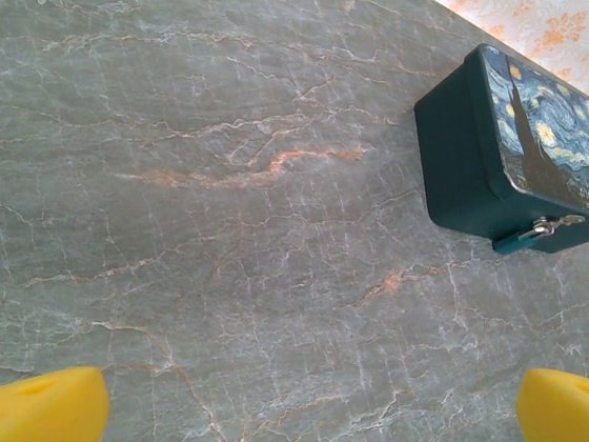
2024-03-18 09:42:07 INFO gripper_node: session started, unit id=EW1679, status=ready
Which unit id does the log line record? EW1679
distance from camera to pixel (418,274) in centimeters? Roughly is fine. 30
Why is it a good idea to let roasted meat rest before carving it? Resting helps the meat hold on to its juices, so less runs out when it is cut.
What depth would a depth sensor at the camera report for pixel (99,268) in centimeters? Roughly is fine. 20
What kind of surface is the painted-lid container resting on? The container is on a grey, marble-patterned surface with pale and rusty veins.
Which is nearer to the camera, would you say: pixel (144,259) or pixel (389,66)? pixel (144,259)
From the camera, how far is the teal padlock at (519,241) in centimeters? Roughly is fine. 34
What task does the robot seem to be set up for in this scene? Probably unlocking the box
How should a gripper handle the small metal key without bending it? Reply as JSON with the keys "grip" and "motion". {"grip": "pinch the flat head gently", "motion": "turn slowly without forcing it"}
